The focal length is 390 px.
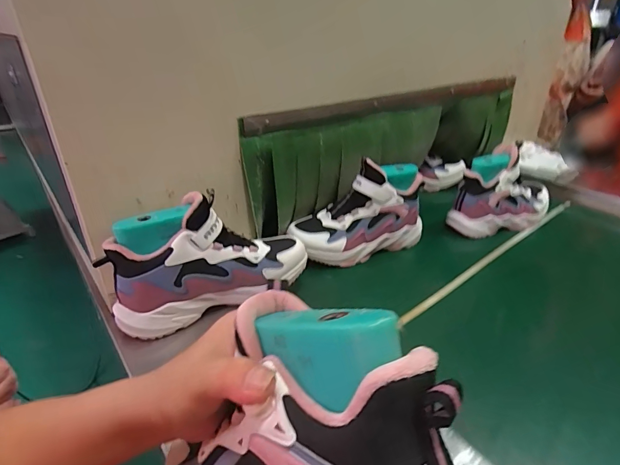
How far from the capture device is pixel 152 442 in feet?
0.93

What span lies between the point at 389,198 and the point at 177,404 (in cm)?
53.9

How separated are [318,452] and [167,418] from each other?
0.413 feet

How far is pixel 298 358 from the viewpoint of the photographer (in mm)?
205

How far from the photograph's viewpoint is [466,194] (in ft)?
2.54

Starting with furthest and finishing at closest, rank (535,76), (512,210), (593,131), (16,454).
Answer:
1. (593,131)
2. (535,76)
3. (512,210)
4. (16,454)

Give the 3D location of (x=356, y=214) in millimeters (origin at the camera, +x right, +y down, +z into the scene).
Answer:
(83, -33, 694)

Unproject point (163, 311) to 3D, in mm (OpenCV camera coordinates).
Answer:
(-189, 101, 500)

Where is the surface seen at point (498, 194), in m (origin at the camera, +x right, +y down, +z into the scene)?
(0.376, -0.075, 0.770)

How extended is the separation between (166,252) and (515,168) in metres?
0.69

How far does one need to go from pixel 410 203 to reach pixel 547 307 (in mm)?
278

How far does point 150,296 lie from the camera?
0.49 m

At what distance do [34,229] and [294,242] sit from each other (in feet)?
7.31

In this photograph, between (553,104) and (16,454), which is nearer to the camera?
(16,454)

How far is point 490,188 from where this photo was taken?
768mm

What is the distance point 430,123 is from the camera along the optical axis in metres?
0.81

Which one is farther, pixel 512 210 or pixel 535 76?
pixel 535 76

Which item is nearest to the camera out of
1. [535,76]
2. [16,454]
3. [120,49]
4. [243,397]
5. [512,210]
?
[243,397]

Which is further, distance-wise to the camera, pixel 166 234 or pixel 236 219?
pixel 236 219

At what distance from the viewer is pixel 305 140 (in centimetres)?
64.4

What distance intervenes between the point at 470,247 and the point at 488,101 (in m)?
0.38

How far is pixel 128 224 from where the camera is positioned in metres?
0.46

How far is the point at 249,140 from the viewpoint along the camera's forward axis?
0.57 m
